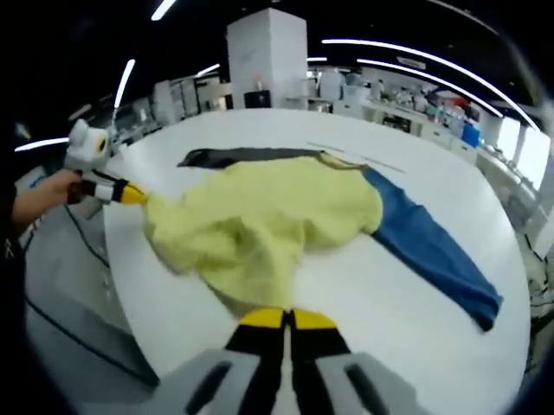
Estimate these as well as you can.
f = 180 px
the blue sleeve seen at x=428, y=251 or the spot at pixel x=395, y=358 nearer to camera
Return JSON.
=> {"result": "spot at pixel x=395, y=358"}
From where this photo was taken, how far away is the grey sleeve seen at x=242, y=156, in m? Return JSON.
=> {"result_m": 0.435}
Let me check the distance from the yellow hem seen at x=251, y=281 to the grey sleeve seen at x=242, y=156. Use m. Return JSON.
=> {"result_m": 0.360}
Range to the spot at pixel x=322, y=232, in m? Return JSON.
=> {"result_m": 0.208}
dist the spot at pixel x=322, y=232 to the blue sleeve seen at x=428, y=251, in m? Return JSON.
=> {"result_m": 0.166}
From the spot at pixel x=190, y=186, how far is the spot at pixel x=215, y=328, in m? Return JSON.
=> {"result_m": 0.300}
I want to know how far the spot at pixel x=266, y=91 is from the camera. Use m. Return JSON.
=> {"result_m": 2.171}
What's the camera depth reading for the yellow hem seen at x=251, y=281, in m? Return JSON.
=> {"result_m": 0.161}
